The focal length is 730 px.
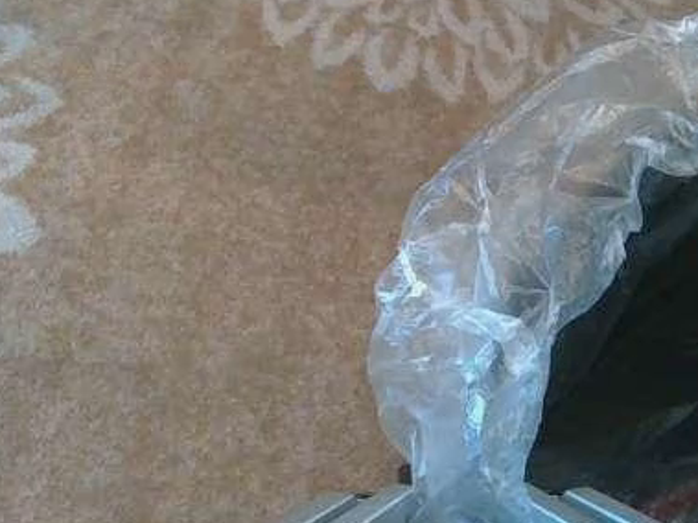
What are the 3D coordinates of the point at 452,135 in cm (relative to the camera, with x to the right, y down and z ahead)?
(7.6, -9.2, 53.5)

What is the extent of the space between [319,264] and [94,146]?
0.562ft

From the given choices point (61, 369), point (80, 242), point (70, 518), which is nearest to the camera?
point (70, 518)

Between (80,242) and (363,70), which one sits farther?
(363,70)

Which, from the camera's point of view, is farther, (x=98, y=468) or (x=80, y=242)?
(x=80, y=242)

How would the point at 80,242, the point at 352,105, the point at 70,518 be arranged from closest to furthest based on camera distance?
1. the point at 70,518
2. the point at 80,242
3. the point at 352,105

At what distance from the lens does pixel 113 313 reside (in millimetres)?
456

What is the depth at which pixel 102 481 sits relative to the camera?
41.4 centimetres

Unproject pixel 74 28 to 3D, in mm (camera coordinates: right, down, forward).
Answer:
(-195, -165, 543)

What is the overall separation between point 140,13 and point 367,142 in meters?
0.19

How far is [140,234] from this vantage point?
18.90 inches

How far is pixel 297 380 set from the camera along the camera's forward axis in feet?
1.47

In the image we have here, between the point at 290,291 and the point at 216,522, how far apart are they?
0.15 m

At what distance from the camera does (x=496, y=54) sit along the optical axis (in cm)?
57.0

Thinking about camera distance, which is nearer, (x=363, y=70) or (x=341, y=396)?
(x=341, y=396)

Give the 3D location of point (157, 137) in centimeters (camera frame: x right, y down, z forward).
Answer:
(-13.0, -8.4, 51.1)

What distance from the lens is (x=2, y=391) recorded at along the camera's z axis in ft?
1.41

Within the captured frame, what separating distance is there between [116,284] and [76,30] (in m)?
0.20

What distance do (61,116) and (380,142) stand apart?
8.55 inches

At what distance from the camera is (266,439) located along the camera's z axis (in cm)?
43.2

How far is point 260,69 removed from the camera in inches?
21.37

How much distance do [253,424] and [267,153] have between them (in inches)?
7.45

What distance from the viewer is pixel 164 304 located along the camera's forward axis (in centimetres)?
46.1
